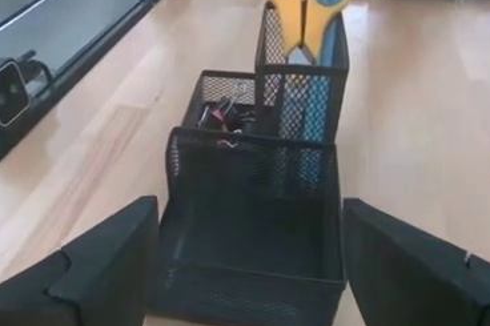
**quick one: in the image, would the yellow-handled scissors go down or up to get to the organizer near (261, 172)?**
down

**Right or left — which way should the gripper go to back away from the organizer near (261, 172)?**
left

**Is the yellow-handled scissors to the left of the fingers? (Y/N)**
N

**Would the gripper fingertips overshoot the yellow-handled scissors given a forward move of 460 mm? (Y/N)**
Y

